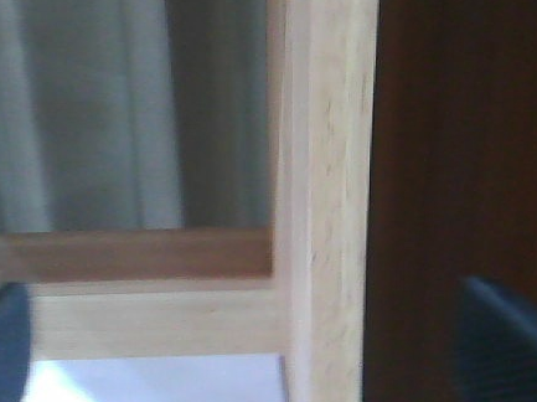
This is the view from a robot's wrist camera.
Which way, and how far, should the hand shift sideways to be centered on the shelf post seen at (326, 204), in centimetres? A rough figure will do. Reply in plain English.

The left/right displacement of the shelf post seen at (326, 204) relative to the tool tip is 2 cm right.

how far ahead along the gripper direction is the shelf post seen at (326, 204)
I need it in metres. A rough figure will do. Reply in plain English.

Along where the gripper points, the separation between its tips and the shelf post seen at (326, 204) is 0.04 m.

